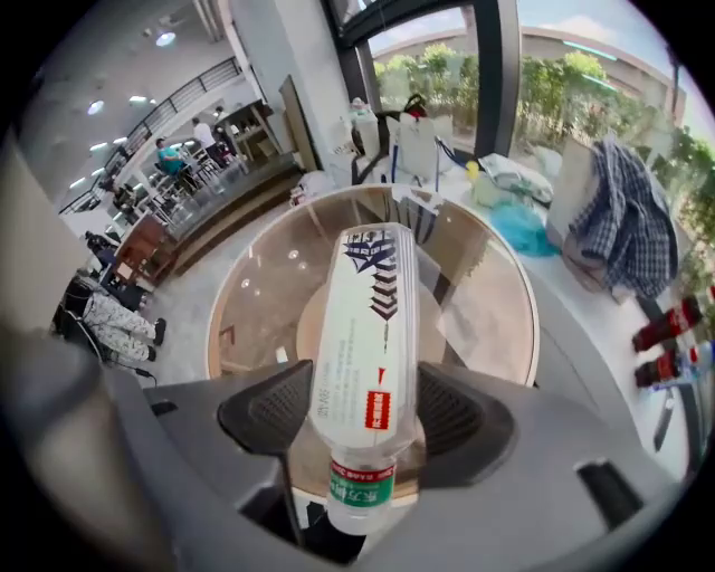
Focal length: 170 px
distance camera pixel (x=241, y=194)
(a) 67.9 centimetres (b) 148.0 centimetres
=> b
Find the distance between pixel (x=401, y=172) and the camera.
(a) 88.5 centimetres (b) 53.2 centimetres
=> b
distance camera pixel (x=364, y=137)
(a) 39.6 centimetres (b) 94.9 centimetres (c) 61.3 centimetres
=> c
How far away does pixel (x=379, y=146) sit from the point where this was shot?
(a) 96.1 centimetres (b) 143.9 centimetres (c) 64.2 centimetres (d) 215.4 centimetres
=> c
